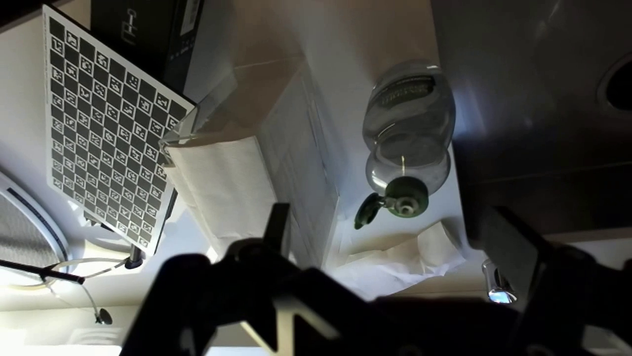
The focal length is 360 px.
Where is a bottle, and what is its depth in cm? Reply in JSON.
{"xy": [411, 111], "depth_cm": 30.9}
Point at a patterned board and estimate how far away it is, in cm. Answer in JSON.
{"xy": [112, 109], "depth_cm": 43.0}
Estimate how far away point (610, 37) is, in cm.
50.4
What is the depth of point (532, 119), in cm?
59.5
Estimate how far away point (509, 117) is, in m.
0.59
